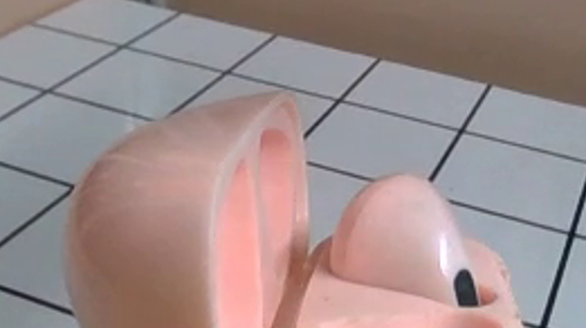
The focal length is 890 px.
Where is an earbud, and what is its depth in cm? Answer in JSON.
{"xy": [396, 239], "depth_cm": 8.2}
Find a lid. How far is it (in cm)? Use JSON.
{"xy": [185, 250], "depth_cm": 6.3}
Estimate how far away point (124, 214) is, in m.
0.065
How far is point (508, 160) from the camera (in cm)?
64.2
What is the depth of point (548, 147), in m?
0.664
